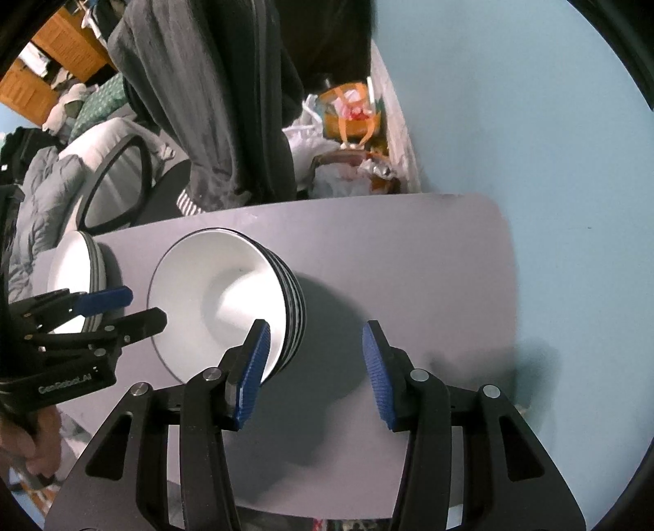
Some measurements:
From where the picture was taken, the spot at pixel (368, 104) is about 687 millimeters away.
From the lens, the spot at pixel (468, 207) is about 239 millimeters away.
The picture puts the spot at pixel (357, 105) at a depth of 698 millimeters.
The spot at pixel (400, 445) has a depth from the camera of 211 millimeters.
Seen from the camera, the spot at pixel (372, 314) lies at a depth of 236 millimeters.
